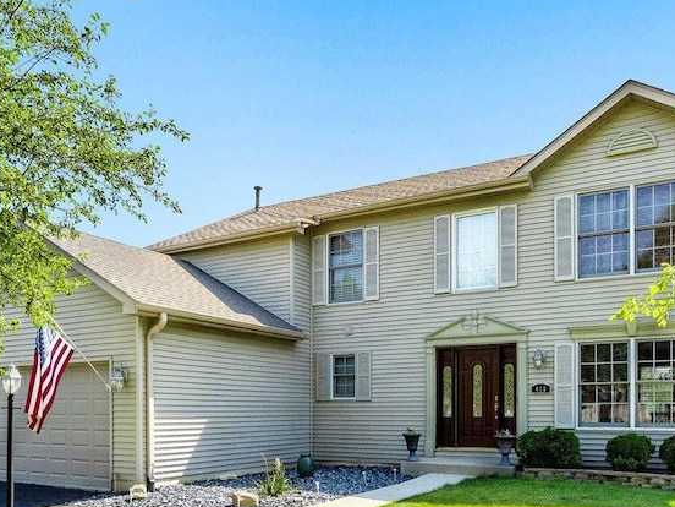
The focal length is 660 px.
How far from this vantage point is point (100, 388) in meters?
11.6

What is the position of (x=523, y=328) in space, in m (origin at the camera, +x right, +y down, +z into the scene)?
(3.56, 1.44, 12.43)

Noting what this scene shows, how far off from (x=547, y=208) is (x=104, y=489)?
30.8 feet

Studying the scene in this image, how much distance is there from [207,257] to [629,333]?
9.66 m

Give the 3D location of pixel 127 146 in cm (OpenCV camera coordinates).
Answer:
(-230, -117, 738)

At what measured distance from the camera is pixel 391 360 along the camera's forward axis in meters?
13.8

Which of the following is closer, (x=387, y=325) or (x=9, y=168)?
(x=9, y=168)

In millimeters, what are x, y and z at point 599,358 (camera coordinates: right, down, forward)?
(4724, 1883, 11673)

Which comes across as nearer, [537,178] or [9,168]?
[9,168]

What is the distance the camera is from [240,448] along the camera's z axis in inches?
499

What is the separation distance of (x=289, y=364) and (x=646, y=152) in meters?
8.22

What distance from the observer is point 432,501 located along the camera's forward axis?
9127 mm

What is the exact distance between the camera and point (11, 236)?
6535 millimetres

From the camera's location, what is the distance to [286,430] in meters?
14.0

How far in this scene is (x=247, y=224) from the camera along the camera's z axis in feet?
53.4

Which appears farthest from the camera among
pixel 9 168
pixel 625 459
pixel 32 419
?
pixel 625 459

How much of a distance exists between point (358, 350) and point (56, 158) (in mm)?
8613

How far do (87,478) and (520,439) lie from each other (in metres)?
7.59

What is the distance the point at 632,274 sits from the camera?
11.4m

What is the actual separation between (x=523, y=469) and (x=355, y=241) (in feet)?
19.8

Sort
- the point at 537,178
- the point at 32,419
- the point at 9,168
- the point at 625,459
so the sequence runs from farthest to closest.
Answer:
1. the point at 537,178
2. the point at 625,459
3. the point at 32,419
4. the point at 9,168

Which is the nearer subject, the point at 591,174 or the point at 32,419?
the point at 32,419

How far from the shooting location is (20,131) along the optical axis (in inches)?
253
